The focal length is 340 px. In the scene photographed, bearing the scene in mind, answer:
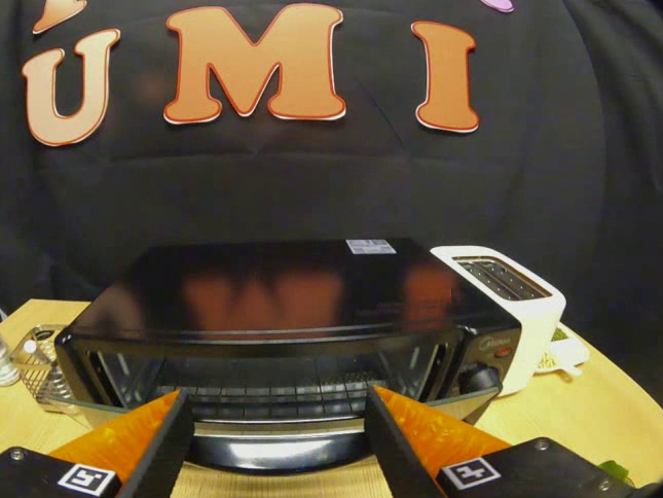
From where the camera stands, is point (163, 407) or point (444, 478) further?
point (163, 407)

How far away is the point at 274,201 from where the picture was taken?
0.639m

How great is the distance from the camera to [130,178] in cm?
58.4

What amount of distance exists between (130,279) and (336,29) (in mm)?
638

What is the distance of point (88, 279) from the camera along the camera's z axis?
658 millimetres

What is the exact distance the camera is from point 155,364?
11.25 inches

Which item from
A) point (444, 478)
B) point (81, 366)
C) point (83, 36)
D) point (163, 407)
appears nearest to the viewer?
point (444, 478)

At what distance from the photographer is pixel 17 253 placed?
1.956ft

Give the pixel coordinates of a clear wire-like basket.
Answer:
[43, 370]

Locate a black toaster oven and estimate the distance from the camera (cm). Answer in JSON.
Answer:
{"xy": [284, 298], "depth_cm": 23.1}

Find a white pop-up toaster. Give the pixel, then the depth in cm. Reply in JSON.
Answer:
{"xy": [515, 293], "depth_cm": 32.9}

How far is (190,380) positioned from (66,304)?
1.382ft

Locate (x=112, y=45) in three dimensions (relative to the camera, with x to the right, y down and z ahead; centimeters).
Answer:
(-42.9, -50.8, 47.0)

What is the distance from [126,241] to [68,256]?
0.638ft

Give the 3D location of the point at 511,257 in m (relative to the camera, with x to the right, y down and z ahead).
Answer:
(0.454, 0.020, 0.759)

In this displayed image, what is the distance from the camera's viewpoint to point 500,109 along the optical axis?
642 millimetres

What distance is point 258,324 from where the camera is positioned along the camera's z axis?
19.4cm

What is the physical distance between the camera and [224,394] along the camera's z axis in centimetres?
28.5

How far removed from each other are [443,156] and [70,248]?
34.55 inches

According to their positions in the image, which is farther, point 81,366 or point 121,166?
point 121,166
